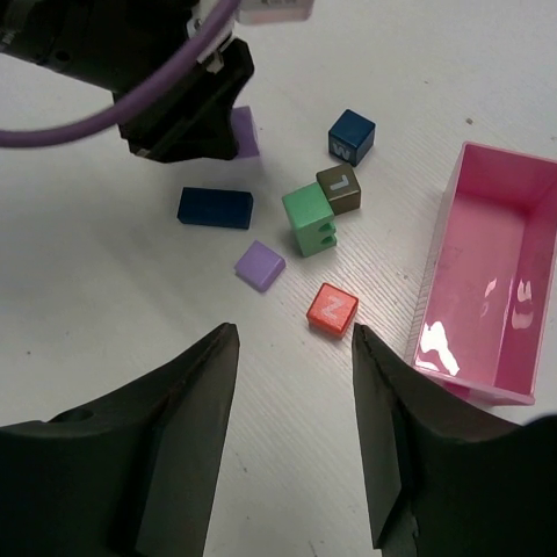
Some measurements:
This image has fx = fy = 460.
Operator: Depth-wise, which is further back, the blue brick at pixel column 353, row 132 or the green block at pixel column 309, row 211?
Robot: The blue brick is deeper.
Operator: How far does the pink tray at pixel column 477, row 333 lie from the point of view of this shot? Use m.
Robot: The pink tray at pixel column 477, row 333 sits about 0.348 m away.
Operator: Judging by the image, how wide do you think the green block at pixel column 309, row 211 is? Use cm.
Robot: About 3.1 cm, judging by the image.
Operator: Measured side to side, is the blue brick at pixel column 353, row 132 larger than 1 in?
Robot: Yes.
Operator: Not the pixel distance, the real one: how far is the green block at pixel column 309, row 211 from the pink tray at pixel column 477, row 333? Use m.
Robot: It comes to 0.159 m.
